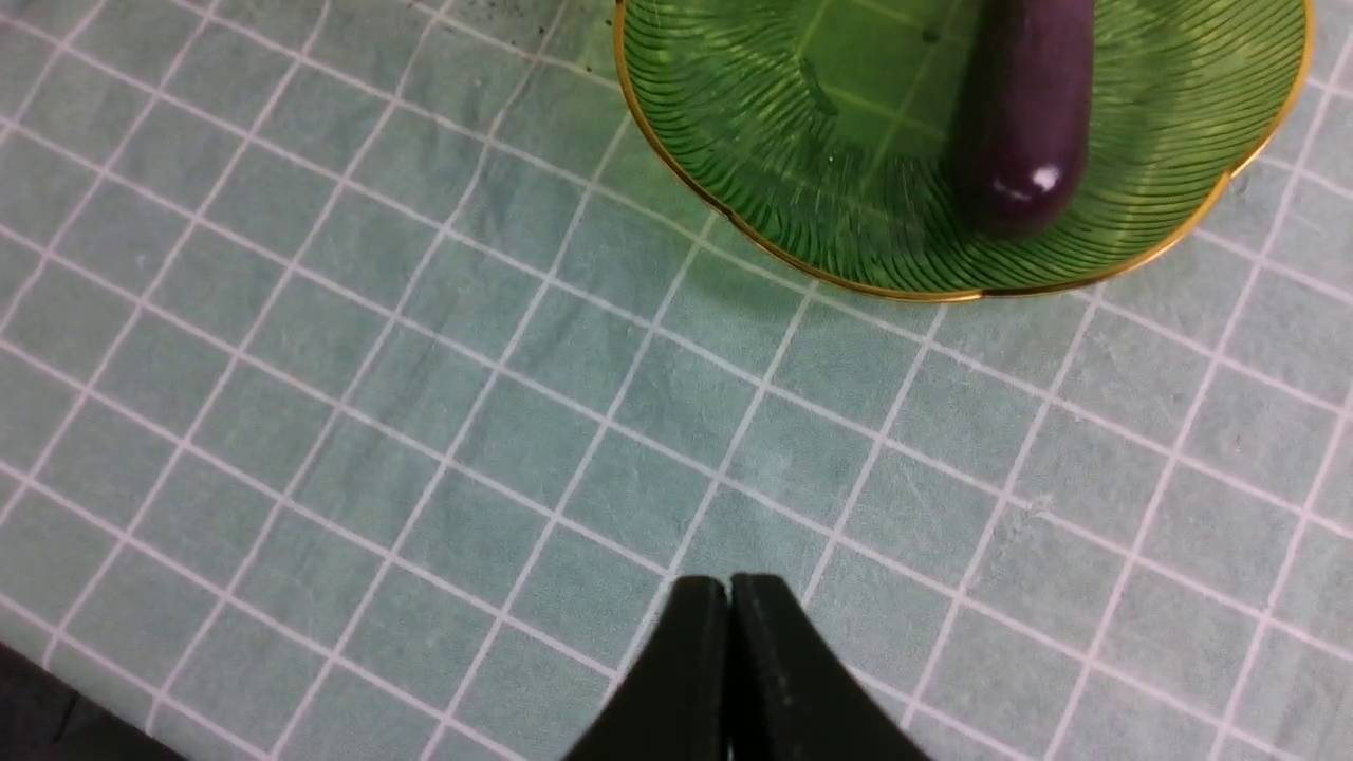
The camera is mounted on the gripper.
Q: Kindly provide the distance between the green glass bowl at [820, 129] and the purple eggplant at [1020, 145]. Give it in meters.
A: 0.084 metres
